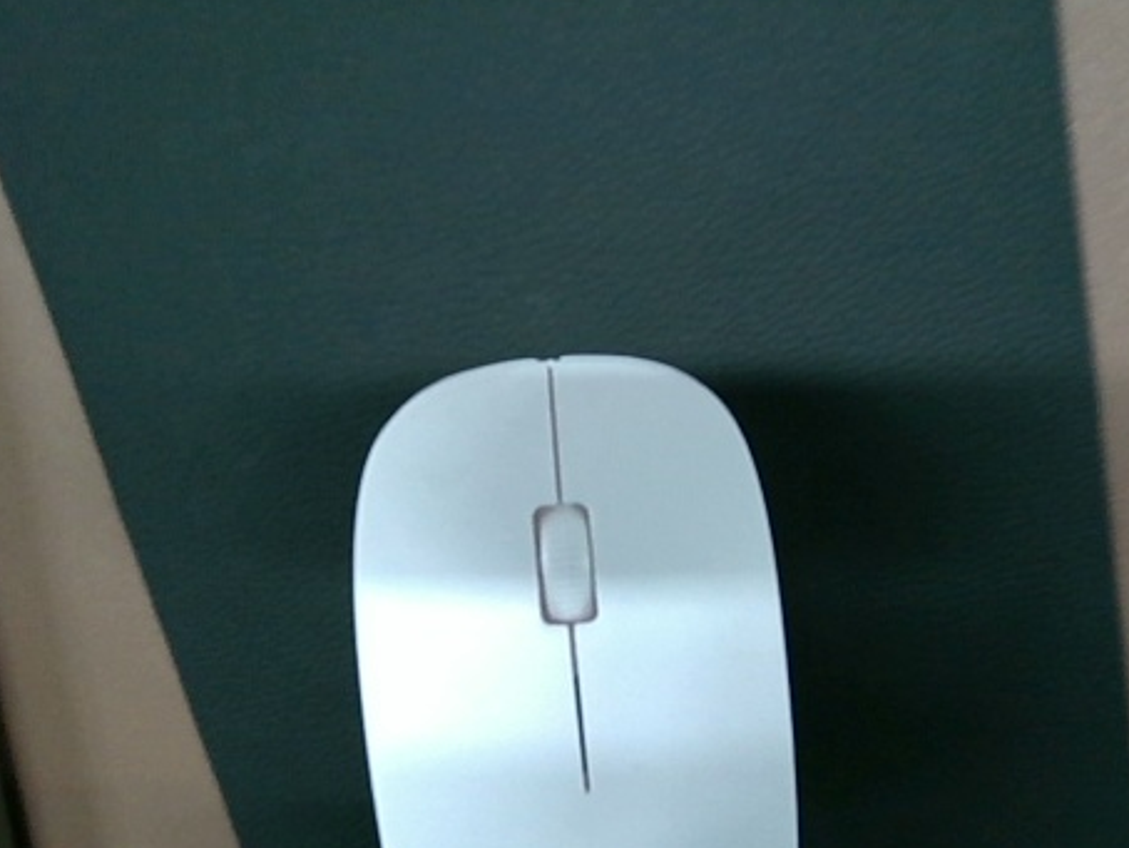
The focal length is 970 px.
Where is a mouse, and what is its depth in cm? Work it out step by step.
Position in the image: (573, 637)
Edge pixels: (367, 738), (790, 695)
Apparent span = √((790 − 367)² + (738 − 695)²) = 425 px
Actual span ≈ 5.4 cm
Distance from the camera = focal length × actual span / apparent span = 970 × 5.4 / 425 = 12.3 cm
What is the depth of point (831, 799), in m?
0.170
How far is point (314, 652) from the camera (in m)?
0.168
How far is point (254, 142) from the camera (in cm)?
14.8
